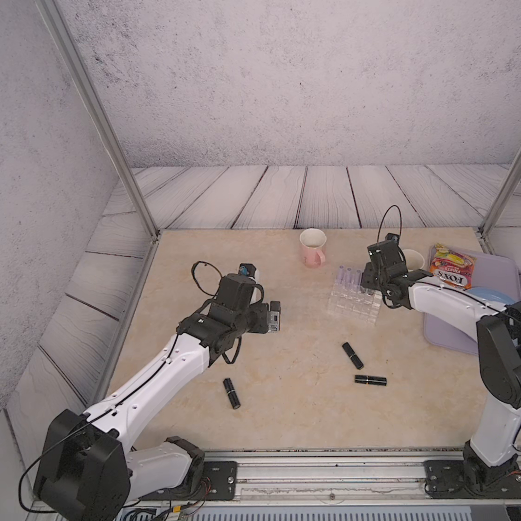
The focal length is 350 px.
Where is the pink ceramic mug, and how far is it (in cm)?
(313, 240), 108.6 cm
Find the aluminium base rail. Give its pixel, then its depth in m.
(373, 478), 0.758 m
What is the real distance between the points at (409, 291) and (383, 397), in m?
0.332
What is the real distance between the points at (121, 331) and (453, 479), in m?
0.933
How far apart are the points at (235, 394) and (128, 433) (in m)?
0.455
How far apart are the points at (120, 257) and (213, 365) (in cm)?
65.7
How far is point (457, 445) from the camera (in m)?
0.798
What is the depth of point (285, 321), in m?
1.006
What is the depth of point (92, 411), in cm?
43.5
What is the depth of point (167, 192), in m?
1.149
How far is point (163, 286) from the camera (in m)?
1.088
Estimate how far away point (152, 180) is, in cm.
111.1
